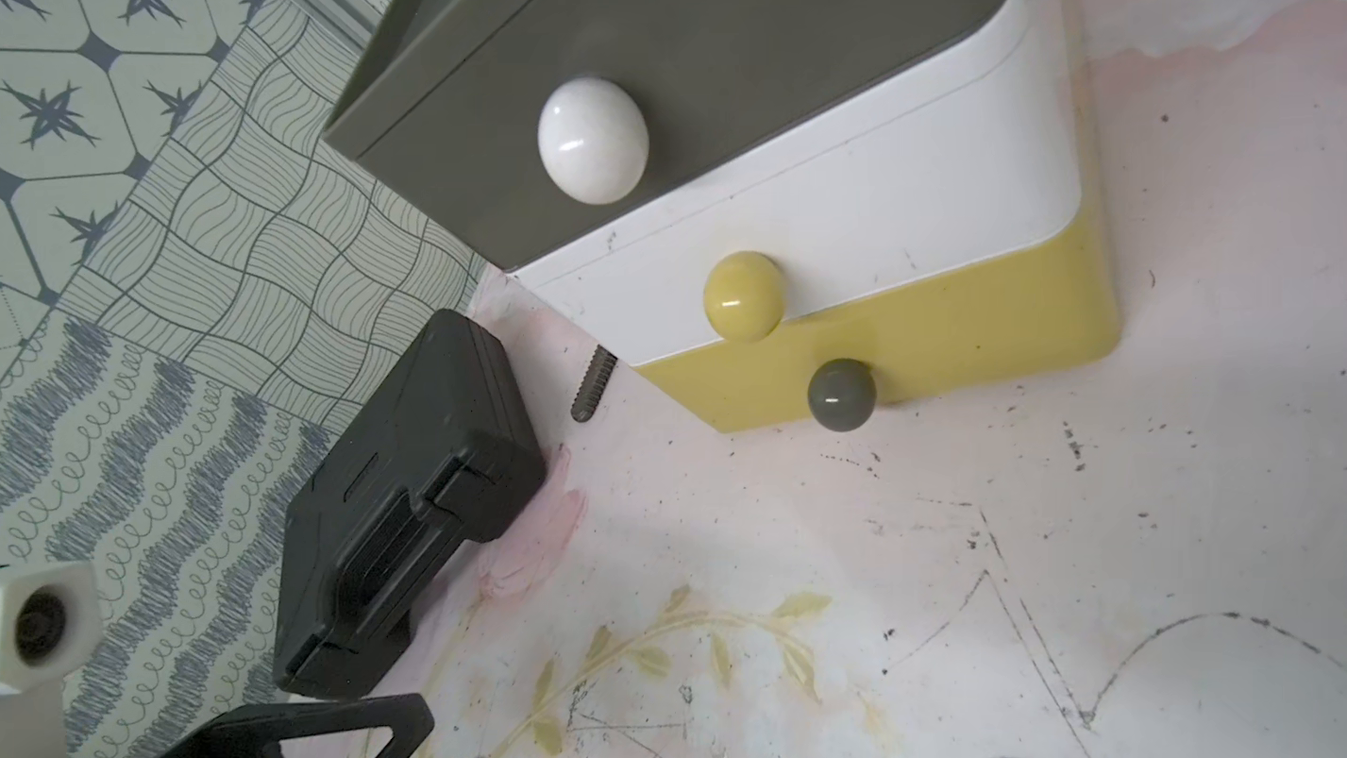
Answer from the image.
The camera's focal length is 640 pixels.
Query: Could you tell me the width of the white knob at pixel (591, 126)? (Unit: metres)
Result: 0.028 m
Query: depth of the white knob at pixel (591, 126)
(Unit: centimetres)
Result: 15.8 cm
